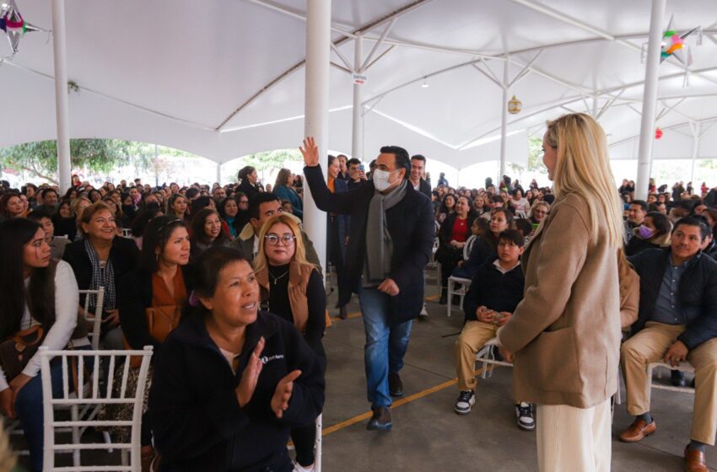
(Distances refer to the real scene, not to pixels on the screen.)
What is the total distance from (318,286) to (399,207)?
0.88m

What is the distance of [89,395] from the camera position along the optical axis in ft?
10.1

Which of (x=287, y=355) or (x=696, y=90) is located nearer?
(x=287, y=355)

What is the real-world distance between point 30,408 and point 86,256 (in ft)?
4.63

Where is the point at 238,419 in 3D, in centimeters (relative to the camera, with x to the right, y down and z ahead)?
(-40, 61, 170)

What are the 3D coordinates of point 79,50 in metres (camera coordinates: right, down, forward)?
(-7.70, -5.14, 14.14)

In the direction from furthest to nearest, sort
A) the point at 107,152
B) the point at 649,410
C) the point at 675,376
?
the point at 107,152 > the point at 675,376 > the point at 649,410

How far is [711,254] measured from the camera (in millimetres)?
4254

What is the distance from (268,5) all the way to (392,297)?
8.91 m

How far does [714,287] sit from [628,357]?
2.39ft

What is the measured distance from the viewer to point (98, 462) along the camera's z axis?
295 cm

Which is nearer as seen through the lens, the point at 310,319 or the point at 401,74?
the point at 310,319

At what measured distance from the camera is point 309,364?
203 cm

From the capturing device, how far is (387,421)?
344 cm

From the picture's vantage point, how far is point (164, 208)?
789cm

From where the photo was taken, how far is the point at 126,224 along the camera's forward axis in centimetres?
878

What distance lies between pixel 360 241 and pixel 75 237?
15.2 feet

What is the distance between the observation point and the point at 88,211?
12.8 feet

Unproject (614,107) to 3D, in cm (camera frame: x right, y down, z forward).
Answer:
(1241, -623, 2481)

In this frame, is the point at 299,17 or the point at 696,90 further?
the point at 696,90

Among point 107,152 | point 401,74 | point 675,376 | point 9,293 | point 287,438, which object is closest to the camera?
point 287,438

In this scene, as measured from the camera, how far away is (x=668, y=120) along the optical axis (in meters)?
29.1

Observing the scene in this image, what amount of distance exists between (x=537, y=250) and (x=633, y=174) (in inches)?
1410
